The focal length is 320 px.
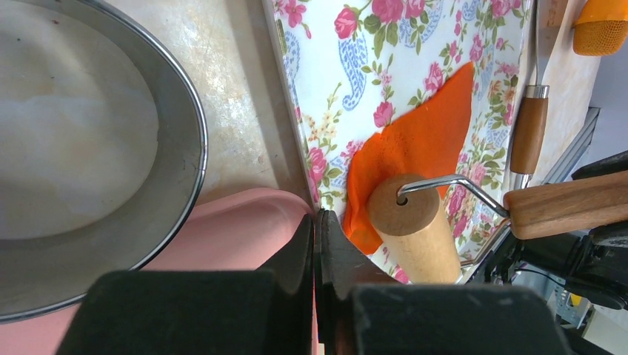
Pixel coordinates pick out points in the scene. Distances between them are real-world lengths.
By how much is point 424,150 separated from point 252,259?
0.132 m

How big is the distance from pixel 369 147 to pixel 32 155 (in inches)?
5.50

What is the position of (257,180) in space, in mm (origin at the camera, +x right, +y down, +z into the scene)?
(-27, 1, 142)

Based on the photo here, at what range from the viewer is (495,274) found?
0.421m

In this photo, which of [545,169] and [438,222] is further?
[545,169]

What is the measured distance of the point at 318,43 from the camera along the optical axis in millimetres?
136

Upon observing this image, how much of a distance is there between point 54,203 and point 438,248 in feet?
0.568

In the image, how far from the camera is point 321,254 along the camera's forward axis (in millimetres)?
96

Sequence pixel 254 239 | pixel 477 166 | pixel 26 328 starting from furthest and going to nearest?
pixel 477 166
pixel 254 239
pixel 26 328

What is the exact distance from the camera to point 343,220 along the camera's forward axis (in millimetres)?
182

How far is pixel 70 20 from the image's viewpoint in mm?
86

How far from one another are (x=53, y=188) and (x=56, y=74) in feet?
0.110

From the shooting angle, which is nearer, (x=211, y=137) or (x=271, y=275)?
(x=271, y=275)

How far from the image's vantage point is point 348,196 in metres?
0.177

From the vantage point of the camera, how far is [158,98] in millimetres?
105

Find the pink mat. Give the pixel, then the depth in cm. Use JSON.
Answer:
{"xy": [238, 237], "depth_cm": 13.7}

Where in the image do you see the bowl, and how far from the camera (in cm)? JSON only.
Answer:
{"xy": [75, 148], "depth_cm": 9.5}

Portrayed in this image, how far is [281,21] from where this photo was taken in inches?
4.81

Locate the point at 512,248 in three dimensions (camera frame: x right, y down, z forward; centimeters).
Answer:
(26.4, 9.7, 43.5)
